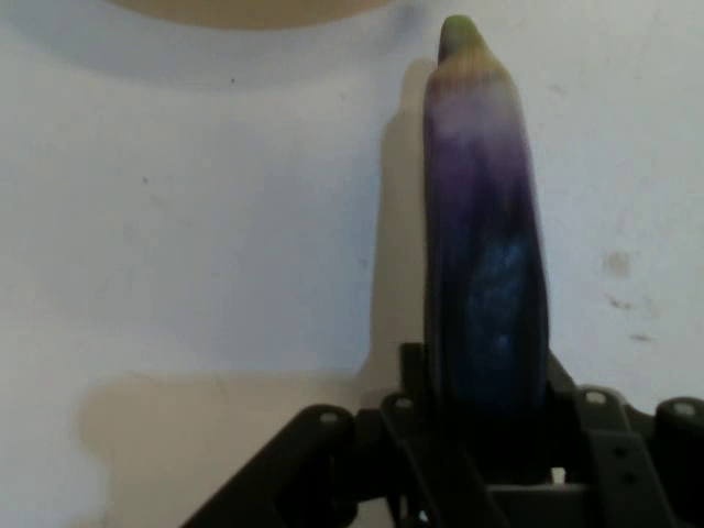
**In three-dimensional space, how far apart are the eggplant seen at (484, 254) and the spot at (484, 36)?**
126 mm.

**am i right that the spot at (444, 293) is further from camera than the spot at (626, 46)
True or false?**
False.

**Using depth, how far is the spot at (626, 46) from the spot at (498, 353)?**
155 mm.

